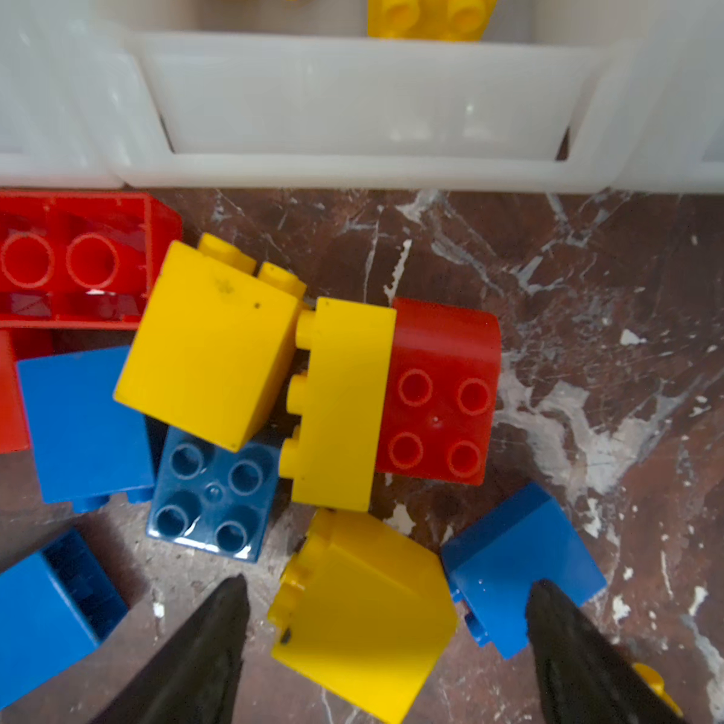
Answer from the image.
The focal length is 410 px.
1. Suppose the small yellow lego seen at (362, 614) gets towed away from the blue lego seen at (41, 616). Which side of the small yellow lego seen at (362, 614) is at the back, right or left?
left
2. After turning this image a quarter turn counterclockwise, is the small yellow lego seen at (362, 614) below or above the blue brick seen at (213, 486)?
above
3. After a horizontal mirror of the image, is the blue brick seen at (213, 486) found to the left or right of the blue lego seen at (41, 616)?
left
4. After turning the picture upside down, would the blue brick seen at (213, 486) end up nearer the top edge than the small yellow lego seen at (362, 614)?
no
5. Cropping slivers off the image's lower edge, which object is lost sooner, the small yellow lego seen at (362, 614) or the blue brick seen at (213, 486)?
the small yellow lego
